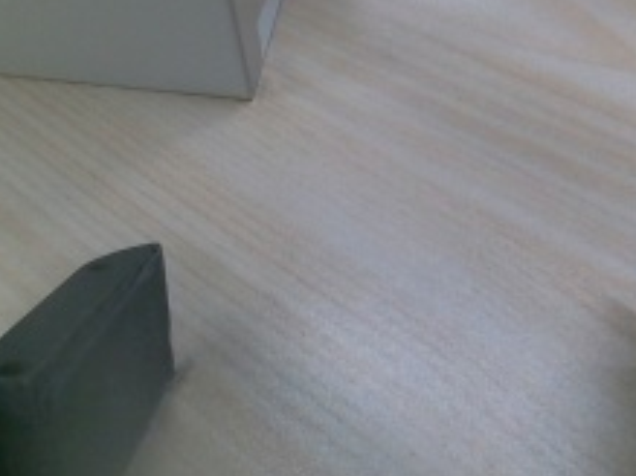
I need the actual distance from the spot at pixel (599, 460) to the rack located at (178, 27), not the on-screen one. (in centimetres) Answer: 10.4
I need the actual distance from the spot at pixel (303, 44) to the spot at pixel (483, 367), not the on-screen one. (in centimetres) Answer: 8.0
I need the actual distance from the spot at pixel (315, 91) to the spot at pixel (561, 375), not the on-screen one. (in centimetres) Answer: 7.4
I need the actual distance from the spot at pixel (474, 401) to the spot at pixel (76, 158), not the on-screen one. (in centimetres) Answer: 8.8
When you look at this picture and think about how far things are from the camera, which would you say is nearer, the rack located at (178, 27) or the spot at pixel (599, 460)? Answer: spot at pixel (599, 460)
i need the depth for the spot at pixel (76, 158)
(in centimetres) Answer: 12.8
